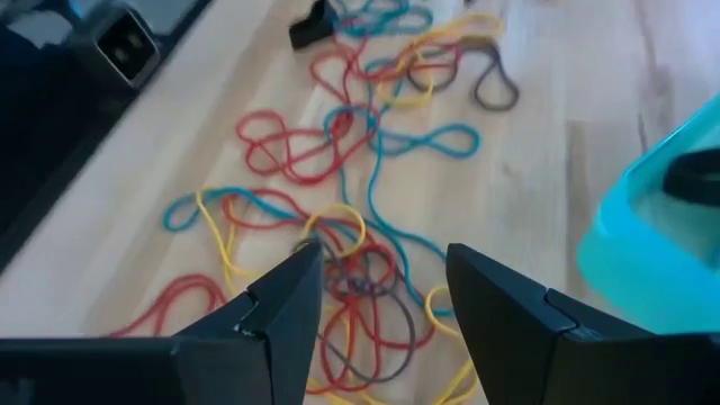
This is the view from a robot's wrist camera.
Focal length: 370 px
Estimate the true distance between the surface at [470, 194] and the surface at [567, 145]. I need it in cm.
about 7 cm
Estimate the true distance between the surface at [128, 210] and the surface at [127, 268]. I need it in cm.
about 4 cm
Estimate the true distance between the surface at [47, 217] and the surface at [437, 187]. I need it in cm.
about 25 cm
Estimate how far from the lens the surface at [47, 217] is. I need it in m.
about 0.24 m
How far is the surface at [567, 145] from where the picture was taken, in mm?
about 228 mm
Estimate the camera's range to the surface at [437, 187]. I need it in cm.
about 22 cm
